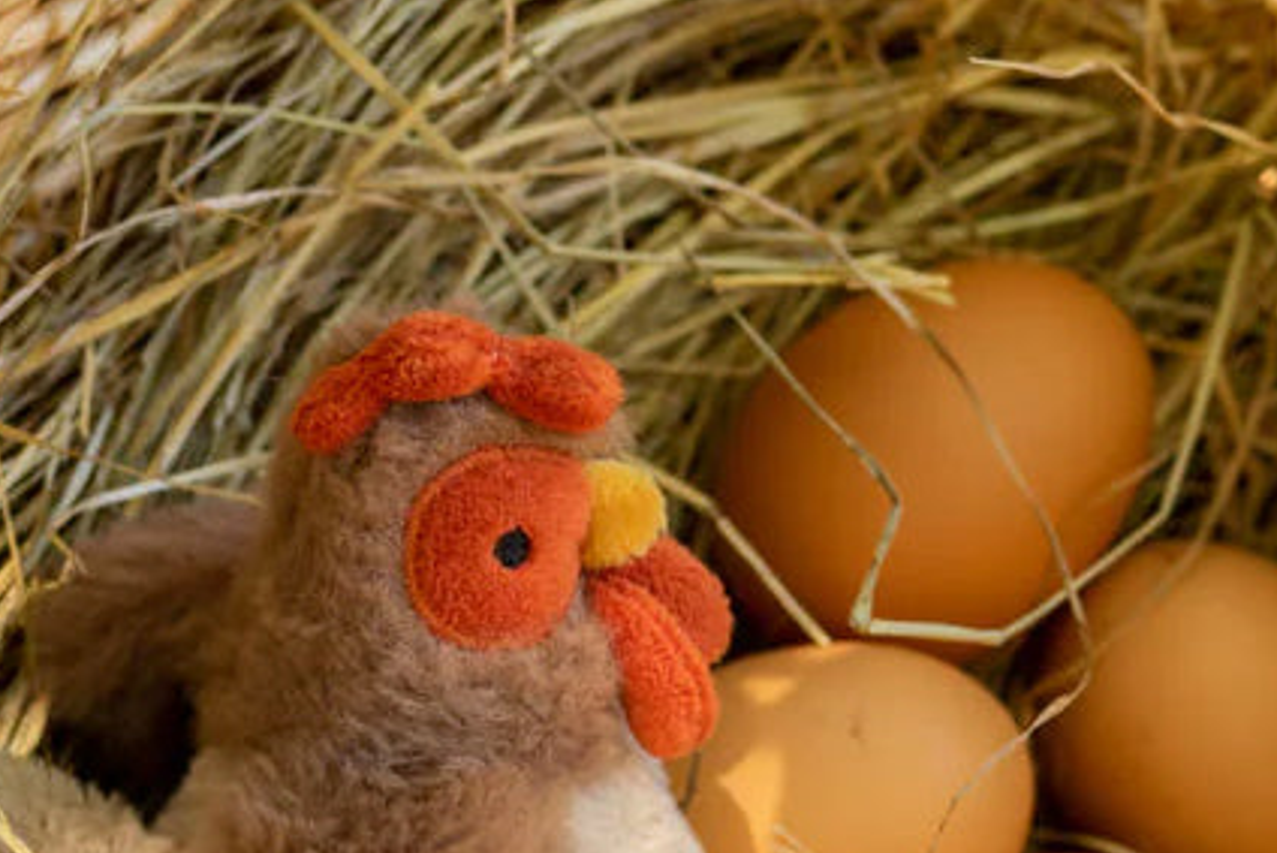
how wide the brown egg at (944, 453) is (centimeters)? Leave out the unit.
Answer: 5.0
Along whichever side is longest, how long is the rooster's red comb (centimeters)? Leave out the unit.
Answer: 4.0
How far away from the viewer does the plush rooster toy sit (centimeters)? Leave out the unit.
Answer: 57.1
